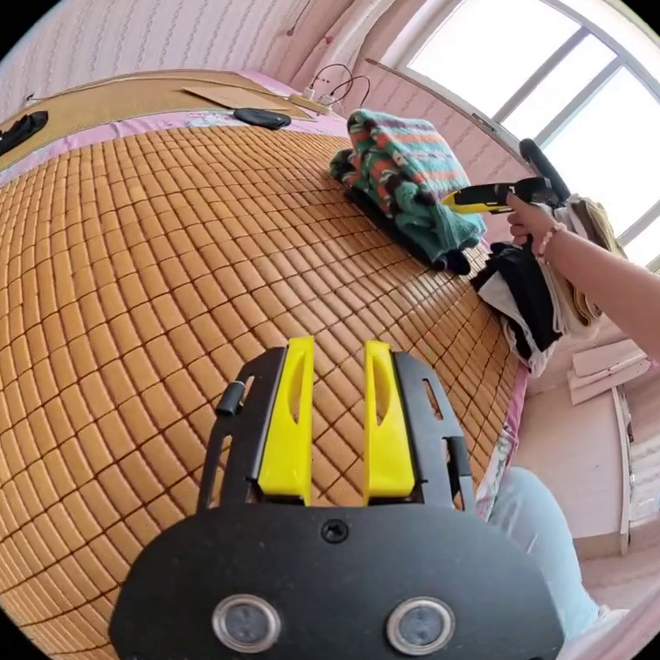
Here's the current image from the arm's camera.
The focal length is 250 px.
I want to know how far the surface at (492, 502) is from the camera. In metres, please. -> 0.273
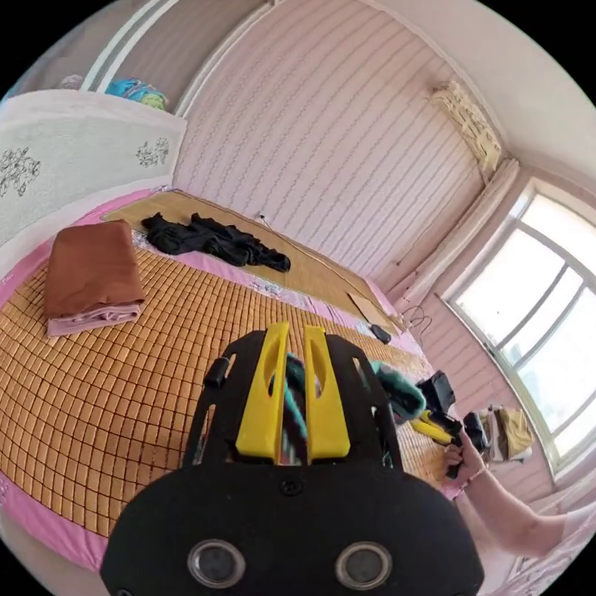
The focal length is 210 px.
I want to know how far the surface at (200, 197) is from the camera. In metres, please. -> 1.462
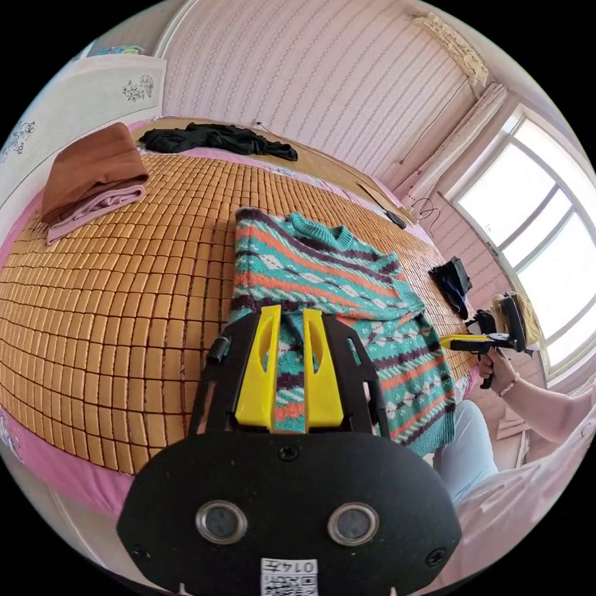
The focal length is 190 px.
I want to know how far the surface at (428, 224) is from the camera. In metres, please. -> 1.626
